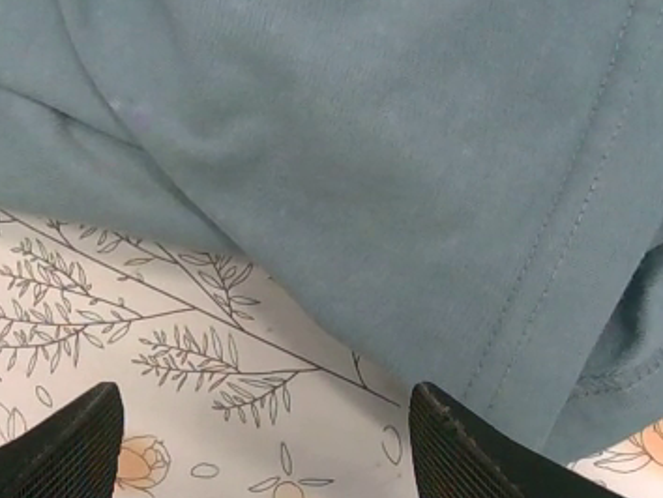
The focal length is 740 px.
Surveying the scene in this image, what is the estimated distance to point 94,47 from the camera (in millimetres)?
176

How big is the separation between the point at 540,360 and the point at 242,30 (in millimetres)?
99

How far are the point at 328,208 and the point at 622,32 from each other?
75 mm

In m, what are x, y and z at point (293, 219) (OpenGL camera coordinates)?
(-0.009, 0.007, -0.176)

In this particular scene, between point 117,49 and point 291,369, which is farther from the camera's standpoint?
point 291,369

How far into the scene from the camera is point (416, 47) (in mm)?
166

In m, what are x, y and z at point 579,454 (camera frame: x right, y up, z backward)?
(0.064, -0.053, -0.193)

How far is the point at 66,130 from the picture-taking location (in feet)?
0.597

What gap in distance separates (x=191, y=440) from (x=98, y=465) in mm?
87

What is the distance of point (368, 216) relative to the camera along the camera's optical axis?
0.569ft

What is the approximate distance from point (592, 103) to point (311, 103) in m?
0.062

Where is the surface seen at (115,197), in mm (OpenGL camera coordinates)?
(-55, 13, -183)

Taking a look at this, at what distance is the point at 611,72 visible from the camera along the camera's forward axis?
170mm

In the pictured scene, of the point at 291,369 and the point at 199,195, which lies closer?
the point at 199,195

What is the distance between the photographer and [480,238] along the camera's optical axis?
171 millimetres

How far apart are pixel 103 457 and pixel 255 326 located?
0.083m

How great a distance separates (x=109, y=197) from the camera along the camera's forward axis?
18.3 cm

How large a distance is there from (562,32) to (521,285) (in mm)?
56

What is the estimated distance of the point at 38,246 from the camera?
0.215 meters

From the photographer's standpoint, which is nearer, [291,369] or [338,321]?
[338,321]

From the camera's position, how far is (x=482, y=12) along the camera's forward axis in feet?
0.549
